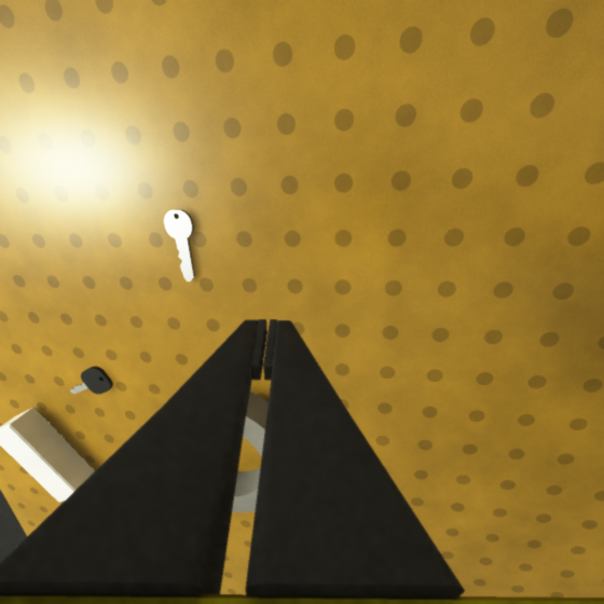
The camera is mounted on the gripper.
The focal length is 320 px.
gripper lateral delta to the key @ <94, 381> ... Left: 6.4 inches.
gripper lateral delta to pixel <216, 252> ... Left: 1.8 inches.
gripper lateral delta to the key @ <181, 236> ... Left: 2.6 inches.
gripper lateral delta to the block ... Left: 8.8 inches.
